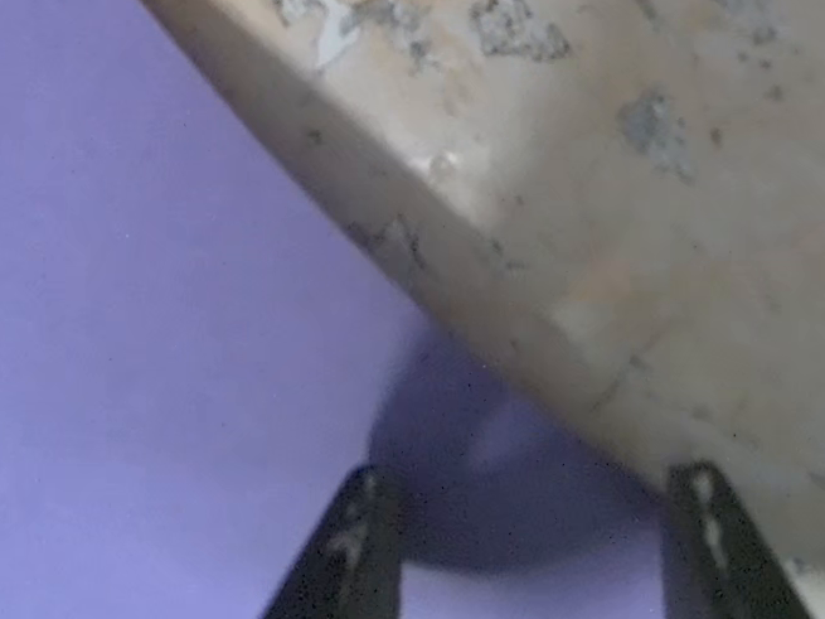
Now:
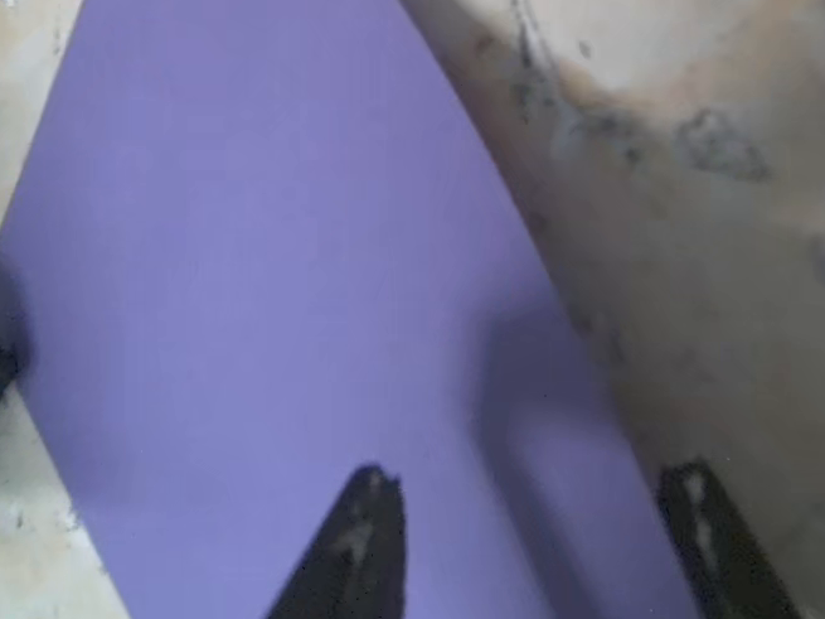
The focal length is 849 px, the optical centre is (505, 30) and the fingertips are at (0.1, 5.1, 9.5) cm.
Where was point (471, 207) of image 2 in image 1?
[202, 150]
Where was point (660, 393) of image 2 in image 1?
[466, 290]
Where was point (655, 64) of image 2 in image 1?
out of view
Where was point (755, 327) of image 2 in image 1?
[563, 206]
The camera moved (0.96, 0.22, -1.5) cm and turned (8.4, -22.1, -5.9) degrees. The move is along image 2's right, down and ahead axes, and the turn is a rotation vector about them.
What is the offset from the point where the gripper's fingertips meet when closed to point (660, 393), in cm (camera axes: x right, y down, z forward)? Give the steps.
Match in image 1: (466, 290)
Lens distortion: small
Without the rotation = (466, 290) rotated by (-8.4, 22.1, 5.9) degrees = (775, 466)
Shift in x = 775 - 660 = 115 px
Pixels from centre = 775 - 505 = 270 px
Depth = (focal length * move right - pixels from centre * move ahead) / shift = (849 * 0.96 - 270 * (-1.5)) / 115 = (815.04 - (-405)) / 115 = 1220.04 / 115 = 10.6 cm
Right of the camera: about 1.9 cm
Down from the camera: about 4.2 cm
From the fingertips = (right, down, depth) - fingertips = (1.9, 4.2, 10.6) - (0.1, 5.1, 9.5) = (1.8, -0.9, 1.1) cm
Between the fingers? maybe
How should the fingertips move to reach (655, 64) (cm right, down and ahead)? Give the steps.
Match in image 1: out of view, so can't triangulate
Depth: about 10.0 cm
Right of the camera = (x - centre x) * depth / focal length = (655 - 505) * 10.0 / 849 = 1.8 cm
Down from the camera = (y - centre y) * depth / focal length = (64 - 30) * 10.0 / 849 = 0.4 cm
From the fingertips = (right, down, depth) - fingertips = (1.8, 0.4, 10.0) - (0.1, 5.1, 9.5) = (1.7, -4.7, 0.5) cm
Between the fingers? no
